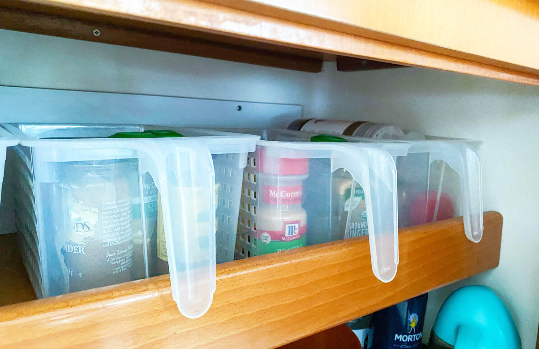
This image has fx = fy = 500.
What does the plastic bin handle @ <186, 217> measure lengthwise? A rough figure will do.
5 inches
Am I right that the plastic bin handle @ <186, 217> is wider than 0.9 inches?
Yes
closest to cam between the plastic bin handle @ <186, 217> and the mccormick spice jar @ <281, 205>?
The plastic bin handle
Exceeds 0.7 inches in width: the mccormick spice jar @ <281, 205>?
Yes
